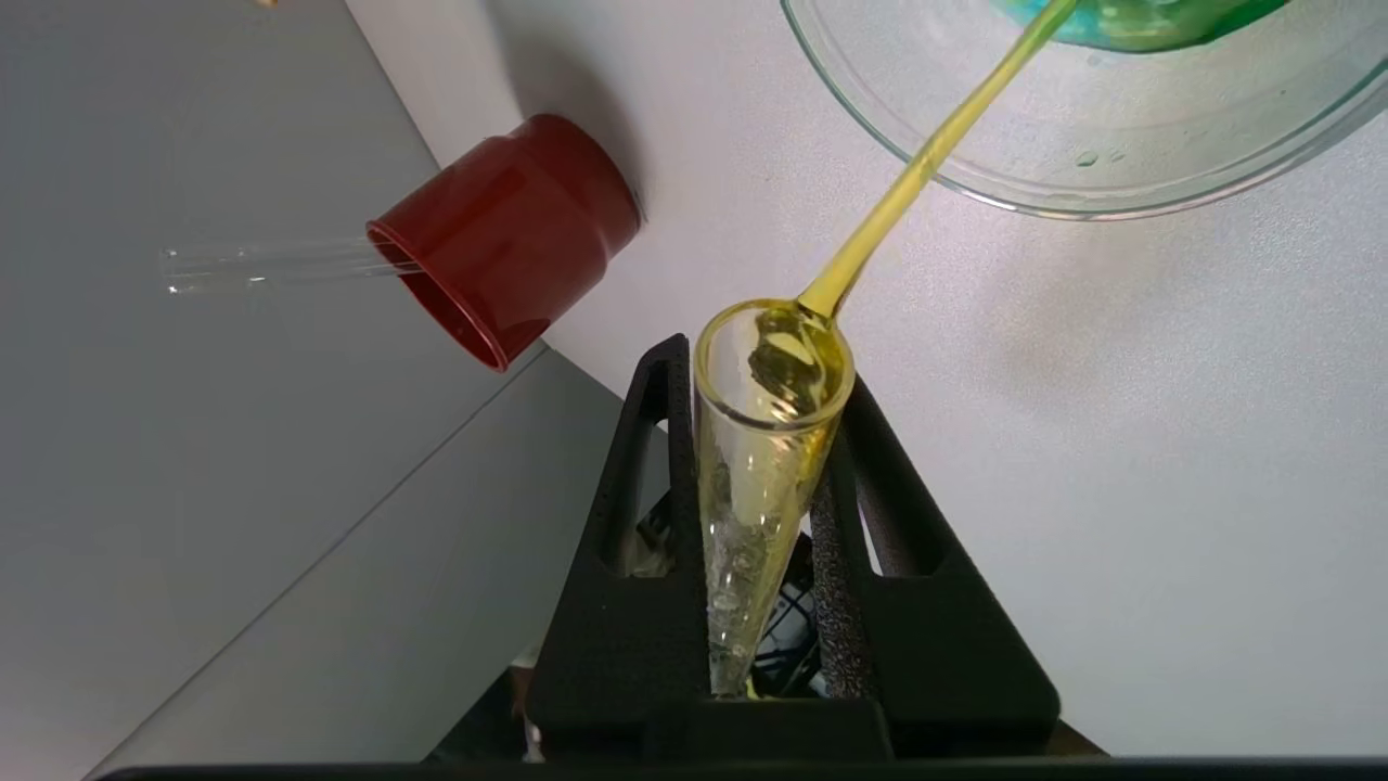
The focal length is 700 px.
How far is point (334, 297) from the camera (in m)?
0.47
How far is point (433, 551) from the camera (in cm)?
67.4
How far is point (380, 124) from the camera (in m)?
0.43
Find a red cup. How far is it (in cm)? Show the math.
Location: (513, 226)
Edge pixels: (459, 160), (572, 304)
Size in the image = √((572 - 459)² + (304 - 160)²) = 183 px
Physical size ≈ 7.4 cm
Depth = focal length · physical size / size in the image = 700 · 7.4 / 183 = 28.3 cm
